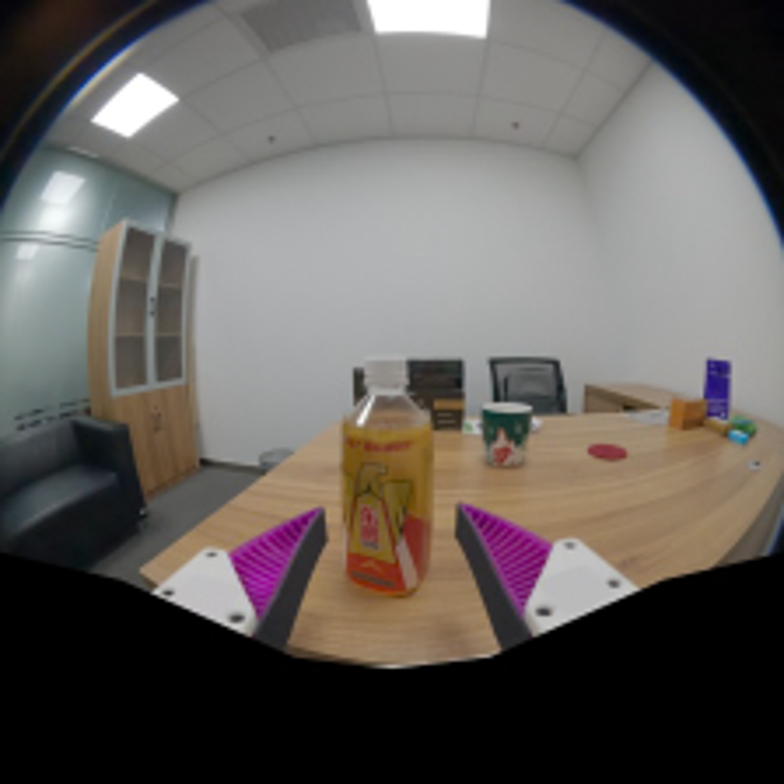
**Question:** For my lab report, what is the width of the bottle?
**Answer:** 0.059 metres

